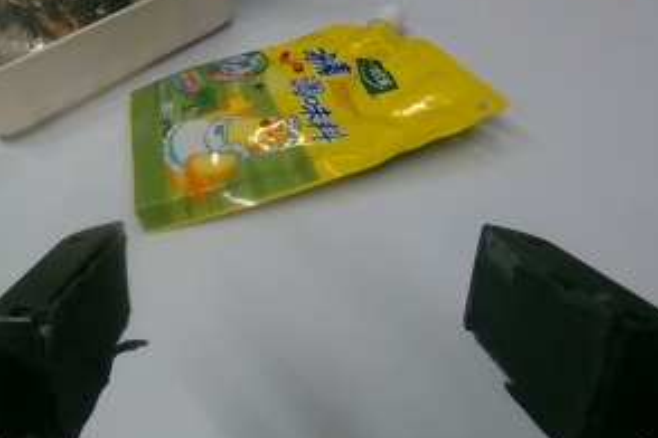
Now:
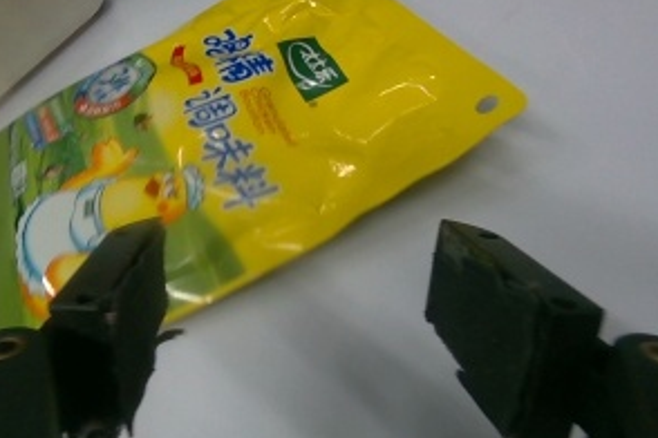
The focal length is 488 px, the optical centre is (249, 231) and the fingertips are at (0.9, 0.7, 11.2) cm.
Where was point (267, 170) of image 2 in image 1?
[341, 126]
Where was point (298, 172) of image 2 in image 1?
[360, 130]
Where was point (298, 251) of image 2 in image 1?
[356, 169]
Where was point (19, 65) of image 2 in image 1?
[163, 47]
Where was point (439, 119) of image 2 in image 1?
[454, 111]
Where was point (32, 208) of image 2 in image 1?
[177, 126]
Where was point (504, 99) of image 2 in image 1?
[495, 103]
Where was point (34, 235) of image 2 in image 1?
[178, 141]
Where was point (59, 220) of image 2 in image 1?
[196, 134]
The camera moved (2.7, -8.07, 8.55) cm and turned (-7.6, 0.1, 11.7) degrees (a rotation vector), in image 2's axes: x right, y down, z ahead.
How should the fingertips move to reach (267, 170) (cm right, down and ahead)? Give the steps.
In image 1: (341, 126)
Lens distortion: small
With the camera's turn undone = (341, 126) rotated by (7.6, -0.1, -11.7) degrees = (313, 39)
Disparity in y = 39 − 170 = -131 px
Pixels from centre = 39 − 231 = -192 px
Depth = (focal length × move down − pixels from centre × move ahead) ÷ disparity = (488 × (-8.07) − (-192) × 8.55) ÷ (-131) = (-3938.16 − (-1641.6)) ÷ (-131) = -2296.56 ÷ (-131) = 17.5 cm
Right of the camera = (x − centre x) × depth ÷ focal length = (267 − 249) × 17.5 ÷ 488 = 0.6 cm
Down from the camera = (y − centre y) × depth ÷ focal length = (170 − 231) × 17.5 ÷ 488 = -2.2 cm
From the fingertips = (right, down, depth) − fingertips = (0.6, -2.2, 17.5) − (0.9, 0.7, 11.2) = (-0.3, -2.9, 6.3) cm
Between the fingers? no
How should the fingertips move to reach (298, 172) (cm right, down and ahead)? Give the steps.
In image 1: (360, 130)
Lens distortion: small
With the camera's turn undone = (360, 130) rotated by (7.6, -0.1, -11.7) degrees = (333, 39)
Disparity in y = 39 − 172 = -133 px
Pixels from centre = 39 − 231 = -192 px
Depth = (focal length × move down − pixels from centre × move ahead) ÷ disparity = (488 × (-8.07) − (-192) × 8.55) ÷ (-133) = (-3938.16 − (-1641.6)) ÷ (-133) = -2296.56 ÷ (-133) = 17.3 cm
Right of the camera = (x − centre x) × depth ÷ focal length = (298 − 249) × 17.3 ÷ 488 = 1.7 cm
Down from the camera = (y − centre y) × depth ÷ focal length = (172 − 231) × 17.3 ÷ 488 = -2.1 cm
From the fingertips = (right, down, depth) − fingertips = (1.7, -2.1, 17.3) − (0.9, 0.7, 11.2) = (0.8, -2.8, 6.1) cm
Between the fingers? no
